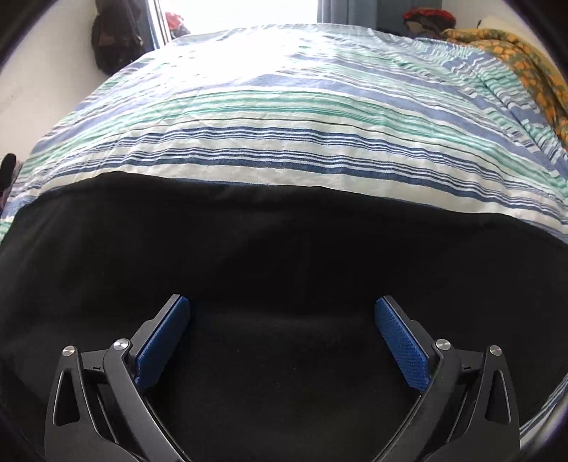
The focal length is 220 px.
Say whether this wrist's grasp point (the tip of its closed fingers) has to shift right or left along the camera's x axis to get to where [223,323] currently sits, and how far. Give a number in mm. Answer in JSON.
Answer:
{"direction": "left", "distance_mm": 29}

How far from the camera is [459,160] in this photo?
157 millimetres

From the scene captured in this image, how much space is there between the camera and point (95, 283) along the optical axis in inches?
4.36

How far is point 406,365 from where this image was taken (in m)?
0.07

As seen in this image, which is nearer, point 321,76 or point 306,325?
point 306,325

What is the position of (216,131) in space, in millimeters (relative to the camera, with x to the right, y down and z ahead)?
(-55, -88, 170)

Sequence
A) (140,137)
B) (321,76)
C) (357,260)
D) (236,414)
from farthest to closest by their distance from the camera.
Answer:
(321,76) → (140,137) → (357,260) → (236,414)

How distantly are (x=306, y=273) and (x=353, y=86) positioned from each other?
0.887ft

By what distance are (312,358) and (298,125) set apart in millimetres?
171

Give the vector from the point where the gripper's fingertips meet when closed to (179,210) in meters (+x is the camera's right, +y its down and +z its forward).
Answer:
(-0.065, -0.050, 0.000)

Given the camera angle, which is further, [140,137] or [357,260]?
[140,137]

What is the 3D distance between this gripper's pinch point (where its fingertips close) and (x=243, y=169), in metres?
0.08

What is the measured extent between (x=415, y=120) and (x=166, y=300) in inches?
11.52

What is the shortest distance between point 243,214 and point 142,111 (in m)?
0.24

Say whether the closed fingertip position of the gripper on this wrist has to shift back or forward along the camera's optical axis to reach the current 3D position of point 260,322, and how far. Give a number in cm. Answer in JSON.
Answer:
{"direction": "back", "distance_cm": 2.6}

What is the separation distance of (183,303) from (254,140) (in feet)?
0.42

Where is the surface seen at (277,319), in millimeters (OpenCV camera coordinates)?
(-1, 44, 106)

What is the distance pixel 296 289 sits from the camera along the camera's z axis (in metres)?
0.11

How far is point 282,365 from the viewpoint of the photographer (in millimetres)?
93

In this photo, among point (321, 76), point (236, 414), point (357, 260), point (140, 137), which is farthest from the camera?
point (321, 76)

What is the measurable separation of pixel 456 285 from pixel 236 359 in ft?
0.45

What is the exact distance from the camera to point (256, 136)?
16.3 centimetres

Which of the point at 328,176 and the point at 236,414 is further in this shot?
the point at 328,176

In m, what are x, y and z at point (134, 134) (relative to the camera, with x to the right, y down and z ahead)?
(-0.160, -0.108, 0.183)

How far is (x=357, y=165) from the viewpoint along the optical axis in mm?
144

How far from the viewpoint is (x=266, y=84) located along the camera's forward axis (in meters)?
0.23

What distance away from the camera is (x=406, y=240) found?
11.6 centimetres
